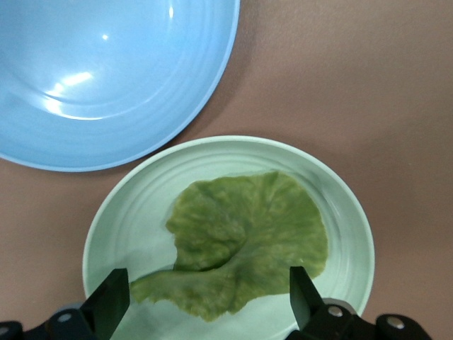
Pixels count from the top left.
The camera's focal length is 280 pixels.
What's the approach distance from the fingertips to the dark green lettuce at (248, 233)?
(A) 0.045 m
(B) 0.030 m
B

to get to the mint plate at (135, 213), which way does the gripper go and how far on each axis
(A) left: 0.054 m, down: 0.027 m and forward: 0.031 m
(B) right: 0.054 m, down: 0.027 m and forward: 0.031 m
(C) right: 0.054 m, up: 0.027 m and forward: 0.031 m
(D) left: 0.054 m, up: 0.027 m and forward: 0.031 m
D

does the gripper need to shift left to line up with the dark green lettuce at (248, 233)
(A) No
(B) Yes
A

